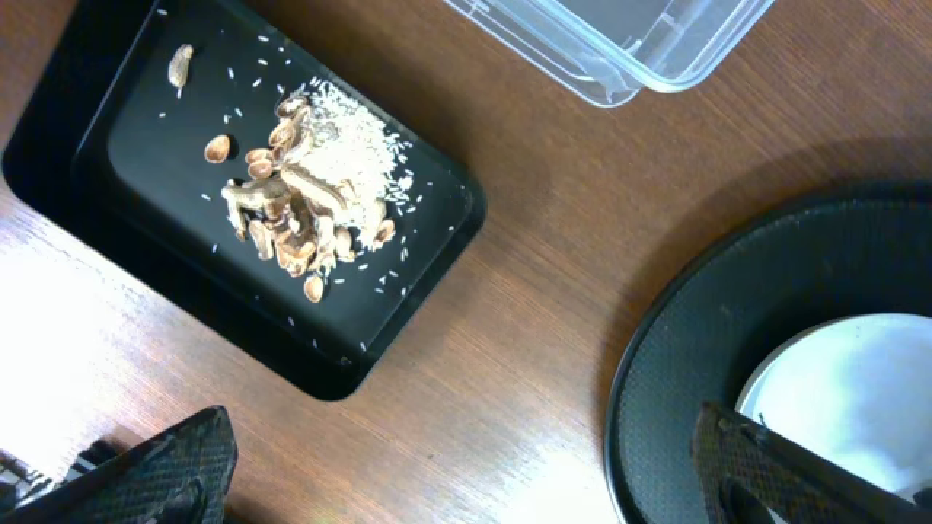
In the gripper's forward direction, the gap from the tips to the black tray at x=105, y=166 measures 26.0 centimeters.
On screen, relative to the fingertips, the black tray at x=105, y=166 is higher.
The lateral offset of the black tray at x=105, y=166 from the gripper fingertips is 25.9 centimeters left.
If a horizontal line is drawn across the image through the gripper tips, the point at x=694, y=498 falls below it.
